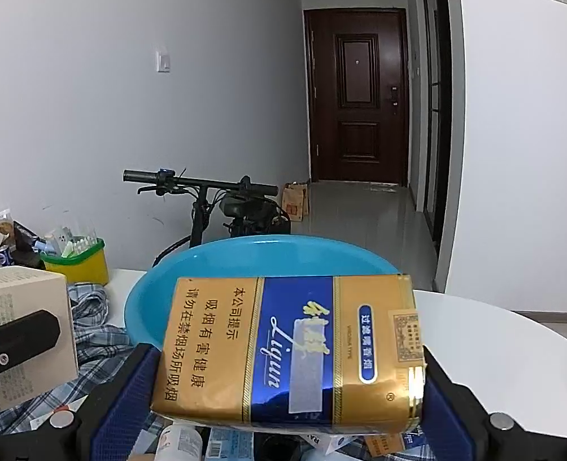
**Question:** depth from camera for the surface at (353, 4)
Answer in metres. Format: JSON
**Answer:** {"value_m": 3.422}

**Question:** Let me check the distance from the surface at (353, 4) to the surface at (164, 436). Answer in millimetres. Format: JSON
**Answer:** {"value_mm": 4367}

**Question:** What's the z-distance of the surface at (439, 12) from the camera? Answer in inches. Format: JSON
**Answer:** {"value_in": 76.0}

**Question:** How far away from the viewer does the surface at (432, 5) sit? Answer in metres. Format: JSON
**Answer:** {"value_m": 2.232}

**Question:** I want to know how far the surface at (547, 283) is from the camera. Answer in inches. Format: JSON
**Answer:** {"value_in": 55.8}

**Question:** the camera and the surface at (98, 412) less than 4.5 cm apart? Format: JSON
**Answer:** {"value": false}

